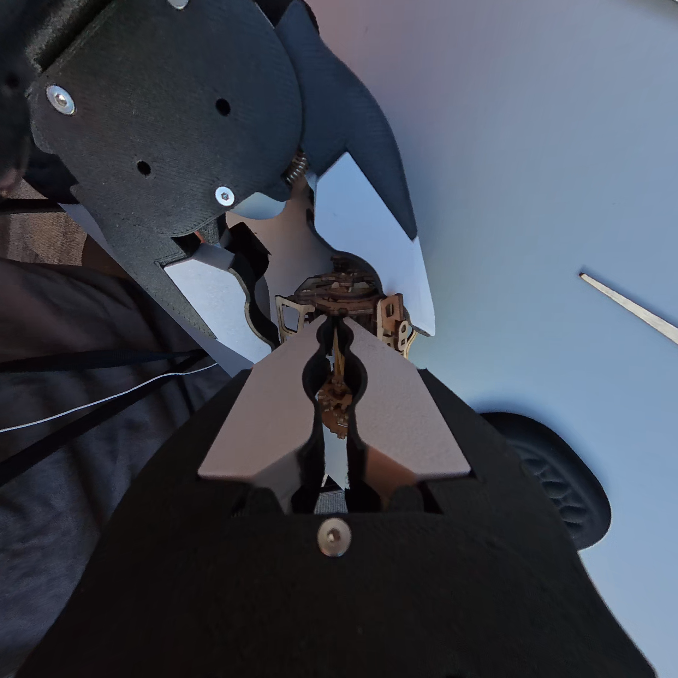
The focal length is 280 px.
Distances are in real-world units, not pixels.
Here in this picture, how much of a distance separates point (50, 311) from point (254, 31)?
0.289 meters

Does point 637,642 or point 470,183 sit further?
point 637,642

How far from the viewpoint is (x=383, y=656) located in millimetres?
38

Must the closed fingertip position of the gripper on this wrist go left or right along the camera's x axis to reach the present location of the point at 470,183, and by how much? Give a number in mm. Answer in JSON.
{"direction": "right", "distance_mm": 72}

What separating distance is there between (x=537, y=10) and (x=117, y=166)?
0.576 ft

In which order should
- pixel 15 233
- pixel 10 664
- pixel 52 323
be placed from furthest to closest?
pixel 15 233
pixel 52 323
pixel 10 664

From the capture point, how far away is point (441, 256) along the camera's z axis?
0.172 meters

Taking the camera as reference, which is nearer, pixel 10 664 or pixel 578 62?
pixel 578 62

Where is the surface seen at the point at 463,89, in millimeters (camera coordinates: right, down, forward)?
(60, -120, 137)

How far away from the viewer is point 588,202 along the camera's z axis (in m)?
0.139

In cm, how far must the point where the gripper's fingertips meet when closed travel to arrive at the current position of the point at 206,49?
10.6

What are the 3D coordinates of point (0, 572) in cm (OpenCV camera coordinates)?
(-21.3, 14.7, 17.9)

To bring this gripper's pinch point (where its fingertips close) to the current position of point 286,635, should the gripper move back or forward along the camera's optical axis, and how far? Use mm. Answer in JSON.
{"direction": "back", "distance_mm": 113}

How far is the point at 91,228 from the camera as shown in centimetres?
26.3

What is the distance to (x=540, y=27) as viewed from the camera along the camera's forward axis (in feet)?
0.396

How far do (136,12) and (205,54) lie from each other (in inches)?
0.59

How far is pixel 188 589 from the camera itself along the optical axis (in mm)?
44

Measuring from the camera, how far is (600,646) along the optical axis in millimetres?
41

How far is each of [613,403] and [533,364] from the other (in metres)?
0.050

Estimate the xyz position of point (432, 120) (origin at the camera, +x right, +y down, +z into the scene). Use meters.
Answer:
(0.048, -0.112, 0.146)

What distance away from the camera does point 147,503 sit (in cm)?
5.9

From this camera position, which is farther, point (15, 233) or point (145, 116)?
point (15, 233)

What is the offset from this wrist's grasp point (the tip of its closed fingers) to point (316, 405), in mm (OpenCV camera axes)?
(-5, 33, -70)

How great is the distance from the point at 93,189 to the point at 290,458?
100 mm

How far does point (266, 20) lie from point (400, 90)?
106 millimetres

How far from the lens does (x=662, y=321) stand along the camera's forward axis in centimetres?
14.5

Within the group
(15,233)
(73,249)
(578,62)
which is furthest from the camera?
(15,233)
